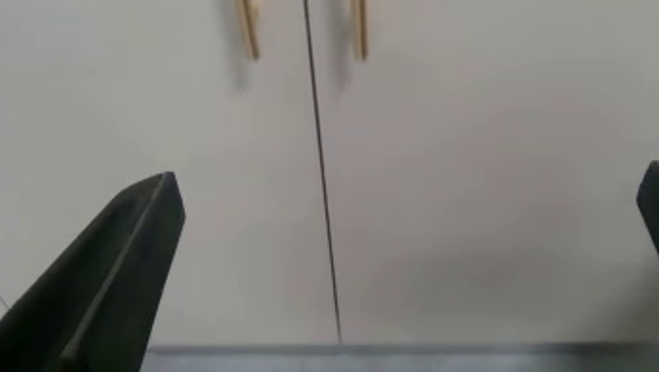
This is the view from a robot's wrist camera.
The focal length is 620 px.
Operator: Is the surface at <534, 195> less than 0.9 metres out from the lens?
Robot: yes
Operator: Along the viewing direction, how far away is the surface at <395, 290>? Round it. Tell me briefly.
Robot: Close to 0.67 metres.
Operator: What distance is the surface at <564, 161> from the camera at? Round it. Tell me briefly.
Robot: Close to 0.54 metres.
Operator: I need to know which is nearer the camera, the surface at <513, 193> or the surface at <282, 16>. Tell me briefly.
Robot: The nearer one is the surface at <282, 16>.
